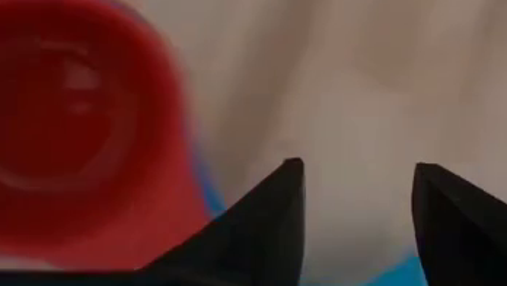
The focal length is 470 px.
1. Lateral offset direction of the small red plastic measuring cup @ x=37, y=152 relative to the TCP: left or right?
left
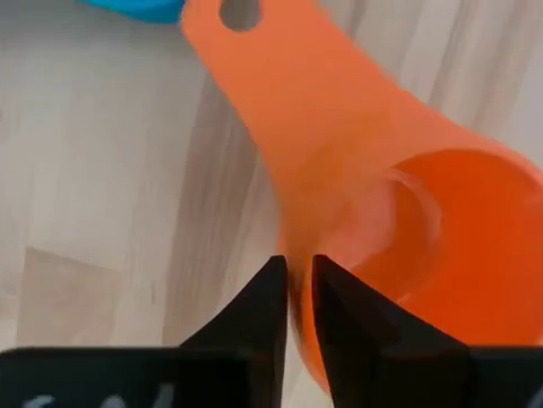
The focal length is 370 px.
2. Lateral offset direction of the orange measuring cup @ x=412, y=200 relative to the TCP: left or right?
right
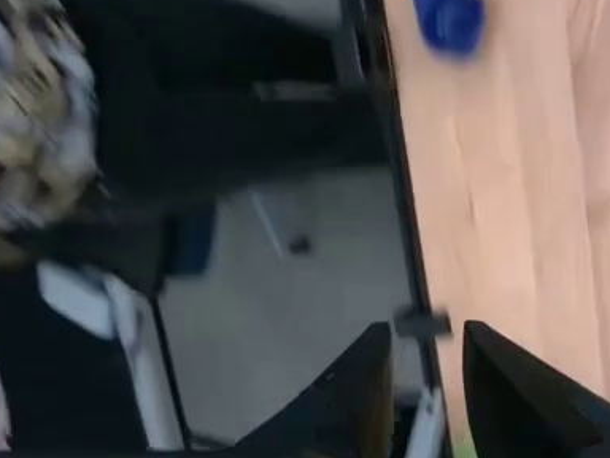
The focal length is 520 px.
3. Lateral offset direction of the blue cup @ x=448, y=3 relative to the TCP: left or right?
right
